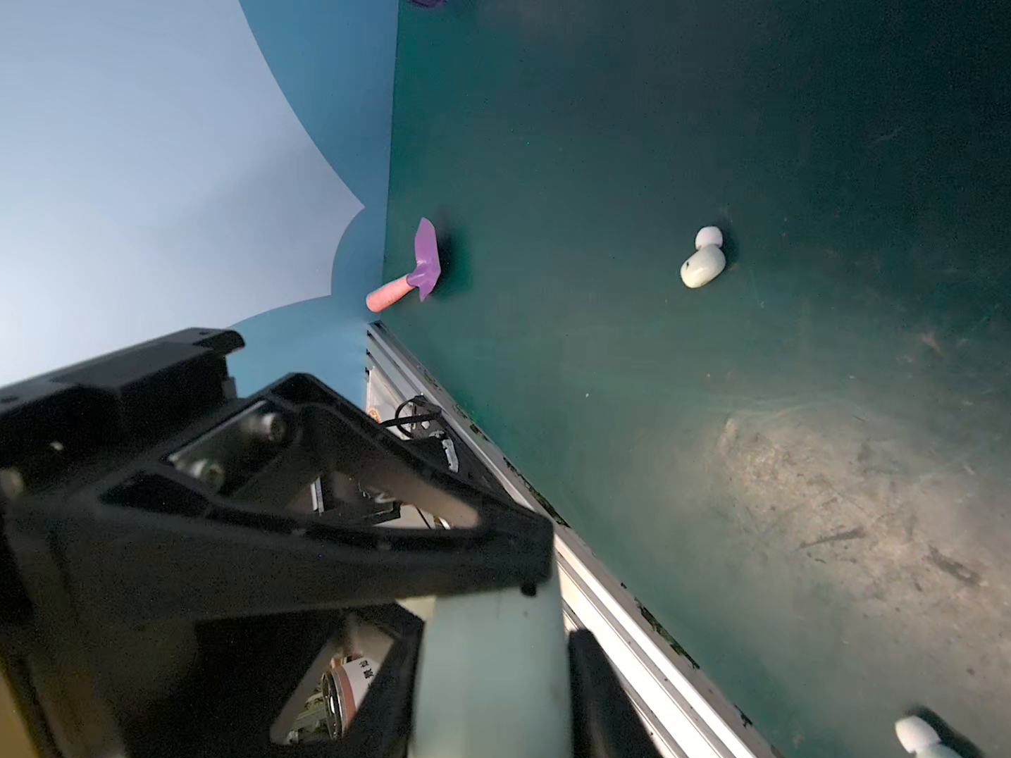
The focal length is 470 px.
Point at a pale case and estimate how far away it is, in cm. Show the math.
Pixel: (494, 701)
Endpoints: (414, 707), (570, 706)
Span in the image = √((570 − 414)² + (707 − 706)²) = 156 px
Physical span ≈ 2.5 cm
Depth = focal length × physical span / span in the image = 470 × 2.5 / 156 = 7.5 cm
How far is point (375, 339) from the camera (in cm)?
68.3
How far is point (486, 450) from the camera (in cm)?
44.3
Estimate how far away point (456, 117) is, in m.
0.45
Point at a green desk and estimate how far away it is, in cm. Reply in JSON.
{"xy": [821, 439], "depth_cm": 20.1}
